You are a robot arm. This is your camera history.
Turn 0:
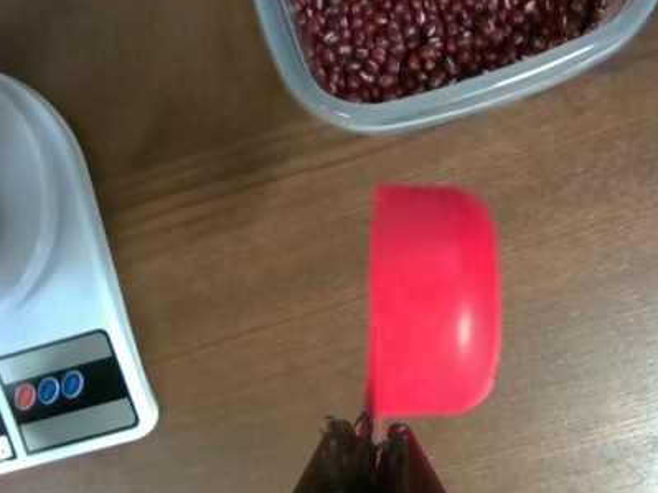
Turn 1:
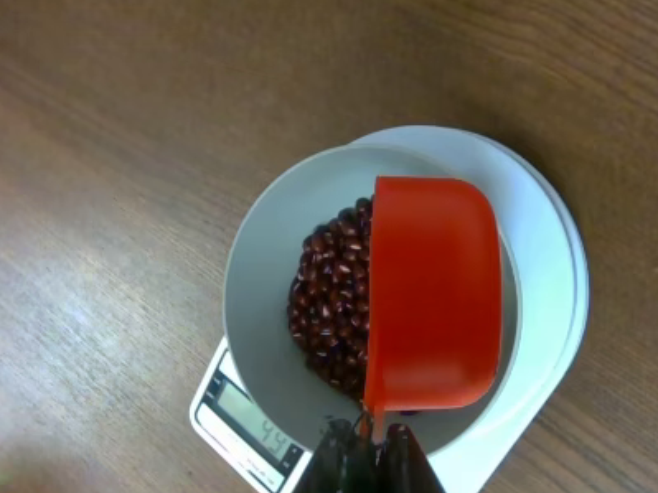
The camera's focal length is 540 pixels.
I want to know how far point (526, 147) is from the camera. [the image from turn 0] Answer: Approximately 27.2 cm
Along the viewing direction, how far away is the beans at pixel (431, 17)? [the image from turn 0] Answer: Approximately 23.3 cm
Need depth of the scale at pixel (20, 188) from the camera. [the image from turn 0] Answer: Approximately 27.9 cm
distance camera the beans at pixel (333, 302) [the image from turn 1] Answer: Approximately 23.5 cm
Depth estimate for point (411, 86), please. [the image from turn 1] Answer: Approximately 28.3 cm
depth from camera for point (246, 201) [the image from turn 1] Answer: Approximately 32.5 cm
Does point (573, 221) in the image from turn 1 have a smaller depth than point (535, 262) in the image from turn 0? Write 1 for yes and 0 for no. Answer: 1
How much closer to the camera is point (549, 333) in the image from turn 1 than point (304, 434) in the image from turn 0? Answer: 8.1 cm
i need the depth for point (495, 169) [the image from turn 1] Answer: Approximately 22.1 cm
